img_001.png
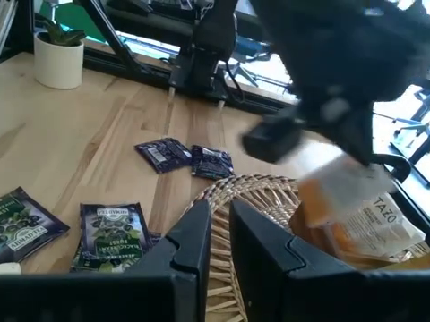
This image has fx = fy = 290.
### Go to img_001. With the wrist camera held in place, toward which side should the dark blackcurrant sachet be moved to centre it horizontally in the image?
Right

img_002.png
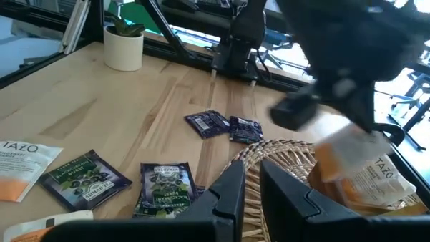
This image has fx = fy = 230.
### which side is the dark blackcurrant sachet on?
Left

